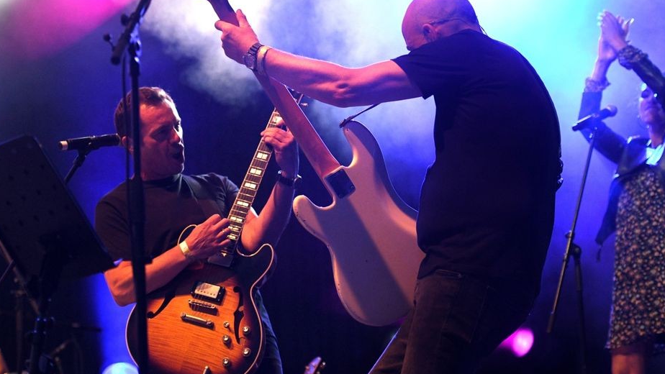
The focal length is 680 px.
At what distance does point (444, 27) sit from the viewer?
108 inches

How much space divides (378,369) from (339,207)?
0.84 m

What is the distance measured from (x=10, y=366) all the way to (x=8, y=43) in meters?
3.30

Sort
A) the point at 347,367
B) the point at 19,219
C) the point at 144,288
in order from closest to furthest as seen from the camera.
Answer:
the point at 144,288
the point at 19,219
the point at 347,367

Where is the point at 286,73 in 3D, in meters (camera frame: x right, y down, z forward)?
(-0.18, -0.44, 2.65)

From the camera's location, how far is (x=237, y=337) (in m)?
3.13

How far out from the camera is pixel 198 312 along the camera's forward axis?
322 cm

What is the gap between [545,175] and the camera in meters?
2.49

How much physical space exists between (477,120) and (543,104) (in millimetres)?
305

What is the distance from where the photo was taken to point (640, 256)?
4.44 meters

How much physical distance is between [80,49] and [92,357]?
9.59 feet

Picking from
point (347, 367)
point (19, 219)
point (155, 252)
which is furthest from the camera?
point (347, 367)

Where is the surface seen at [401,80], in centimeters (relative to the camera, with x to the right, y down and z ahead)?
(25, -39, 248)

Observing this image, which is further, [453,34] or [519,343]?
[519,343]

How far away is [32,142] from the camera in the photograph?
2.56 m

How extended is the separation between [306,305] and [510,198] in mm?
3572

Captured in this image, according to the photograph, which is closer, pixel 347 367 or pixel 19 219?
pixel 19 219

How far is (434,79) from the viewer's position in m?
2.45

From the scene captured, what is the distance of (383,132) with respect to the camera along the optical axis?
5.95m

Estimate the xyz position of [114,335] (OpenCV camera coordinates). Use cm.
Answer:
(-203, 138, 643)

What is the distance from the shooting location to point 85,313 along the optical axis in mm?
6492

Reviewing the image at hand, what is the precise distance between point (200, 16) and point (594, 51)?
11.5 ft
